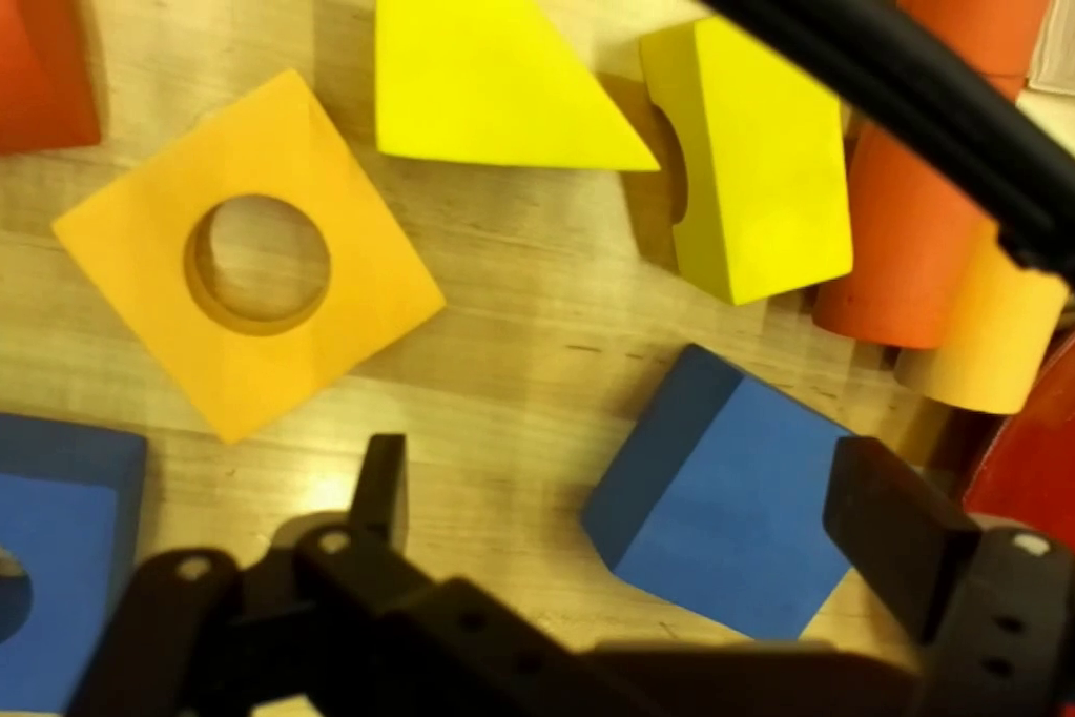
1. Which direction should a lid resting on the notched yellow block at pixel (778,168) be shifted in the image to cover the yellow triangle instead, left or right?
Left.
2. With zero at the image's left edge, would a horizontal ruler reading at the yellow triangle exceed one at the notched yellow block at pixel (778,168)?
No.
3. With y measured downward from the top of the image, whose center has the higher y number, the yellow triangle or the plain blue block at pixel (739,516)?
The plain blue block.
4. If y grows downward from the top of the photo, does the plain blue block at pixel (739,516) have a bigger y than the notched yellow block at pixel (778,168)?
Yes.
